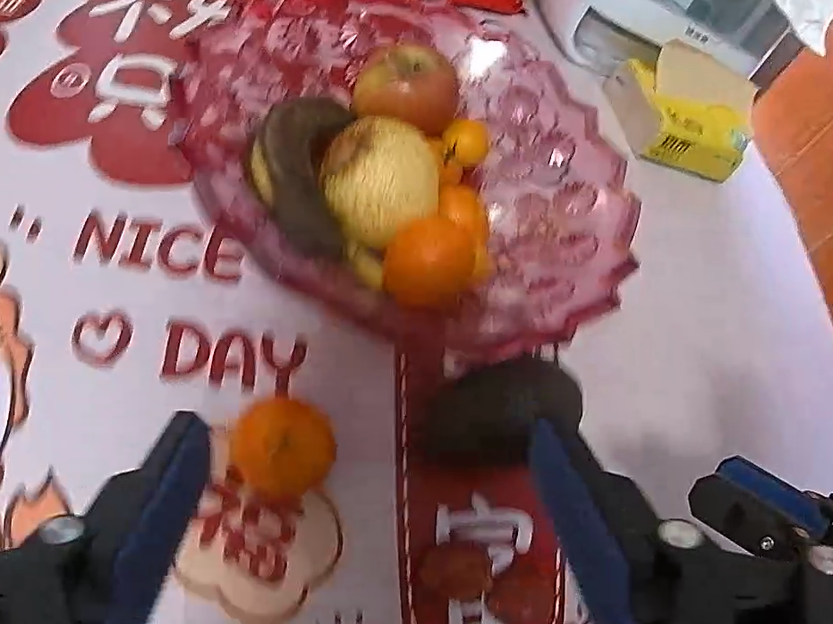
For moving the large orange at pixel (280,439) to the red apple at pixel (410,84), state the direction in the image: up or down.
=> up
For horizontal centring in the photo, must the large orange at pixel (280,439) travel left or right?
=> right
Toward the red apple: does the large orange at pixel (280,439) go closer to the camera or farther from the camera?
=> farther
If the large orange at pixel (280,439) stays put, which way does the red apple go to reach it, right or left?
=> left
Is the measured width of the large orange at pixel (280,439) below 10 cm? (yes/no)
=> yes
